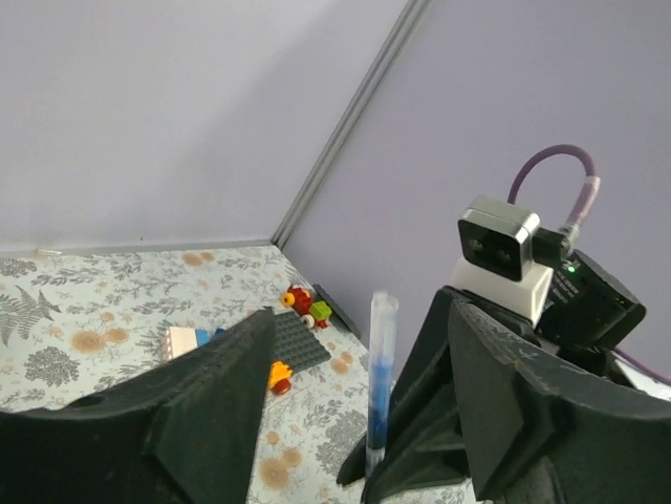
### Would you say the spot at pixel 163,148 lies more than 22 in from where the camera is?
yes

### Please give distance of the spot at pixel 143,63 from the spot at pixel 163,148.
5.9 in

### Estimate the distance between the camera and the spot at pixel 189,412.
2.9 in

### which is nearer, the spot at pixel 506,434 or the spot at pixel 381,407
the spot at pixel 506,434

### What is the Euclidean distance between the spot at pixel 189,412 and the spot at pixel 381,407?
5.6 in

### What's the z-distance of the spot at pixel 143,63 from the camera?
25.6 in

